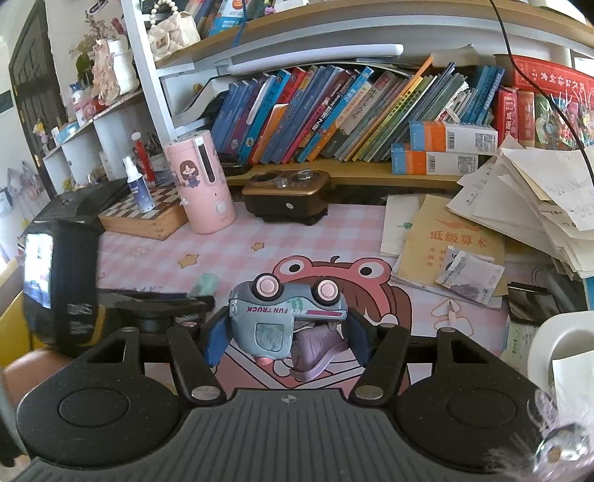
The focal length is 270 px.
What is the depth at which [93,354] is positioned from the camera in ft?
0.210

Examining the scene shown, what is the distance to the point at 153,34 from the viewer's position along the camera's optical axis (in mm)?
403

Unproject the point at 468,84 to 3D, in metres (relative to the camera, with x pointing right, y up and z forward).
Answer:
(0.311, 0.277, 0.336)

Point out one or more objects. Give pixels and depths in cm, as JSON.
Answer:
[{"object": "blue-grey toy truck", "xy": [286, 315], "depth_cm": 11.4}]

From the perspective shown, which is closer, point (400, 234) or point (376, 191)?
point (400, 234)

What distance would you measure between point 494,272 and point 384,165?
28.3cm

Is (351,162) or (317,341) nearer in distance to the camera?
(317,341)

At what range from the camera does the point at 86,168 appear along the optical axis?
39.90 inches

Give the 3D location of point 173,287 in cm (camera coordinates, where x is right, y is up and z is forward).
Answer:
(-15.7, -5.7, 36.5)

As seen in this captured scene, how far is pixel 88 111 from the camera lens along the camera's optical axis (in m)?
0.698

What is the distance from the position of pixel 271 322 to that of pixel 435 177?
39.1 centimetres

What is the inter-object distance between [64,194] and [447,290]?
151.1cm

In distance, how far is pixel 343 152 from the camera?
504 millimetres

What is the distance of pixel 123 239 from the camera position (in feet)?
1.771

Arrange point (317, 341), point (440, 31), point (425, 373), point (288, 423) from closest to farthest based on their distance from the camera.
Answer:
point (288, 423), point (317, 341), point (425, 373), point (440, 31)

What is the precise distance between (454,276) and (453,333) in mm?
220

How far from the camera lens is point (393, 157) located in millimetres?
406

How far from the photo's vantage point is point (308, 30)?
40.4cm
